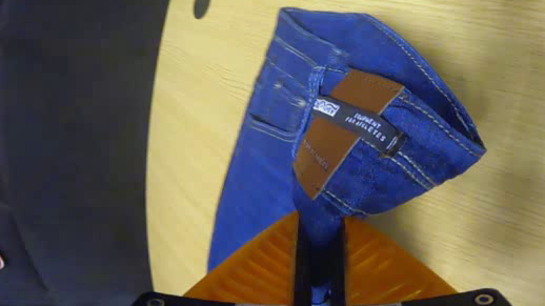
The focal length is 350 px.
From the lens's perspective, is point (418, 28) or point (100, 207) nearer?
point (418, 28)

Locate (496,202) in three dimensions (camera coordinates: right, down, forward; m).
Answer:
(0.161, 0.052, 0.210)

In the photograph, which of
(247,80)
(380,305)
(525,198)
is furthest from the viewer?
(247,80)

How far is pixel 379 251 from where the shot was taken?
118 millimetres

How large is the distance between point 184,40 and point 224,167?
10.59 inches

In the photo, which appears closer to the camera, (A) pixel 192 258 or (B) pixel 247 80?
(B) pixel 247 80

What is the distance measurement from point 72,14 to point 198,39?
234 mm

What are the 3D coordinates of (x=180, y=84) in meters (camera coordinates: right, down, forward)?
(-0.165, -0.130, 0.573)

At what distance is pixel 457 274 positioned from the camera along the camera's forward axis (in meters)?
0.239

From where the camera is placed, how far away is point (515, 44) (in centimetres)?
18.1

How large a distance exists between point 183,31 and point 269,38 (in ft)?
0.843

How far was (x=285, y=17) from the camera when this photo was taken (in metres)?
0.322

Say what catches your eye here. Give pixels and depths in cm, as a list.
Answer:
- waist (375, 138): 14.8 cm

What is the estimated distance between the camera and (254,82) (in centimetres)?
40.0

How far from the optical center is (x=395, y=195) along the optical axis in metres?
0.149

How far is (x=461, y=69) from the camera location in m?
0.217

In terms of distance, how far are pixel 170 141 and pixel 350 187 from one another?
20.82 inches

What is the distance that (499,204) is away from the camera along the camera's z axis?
0.683 feet
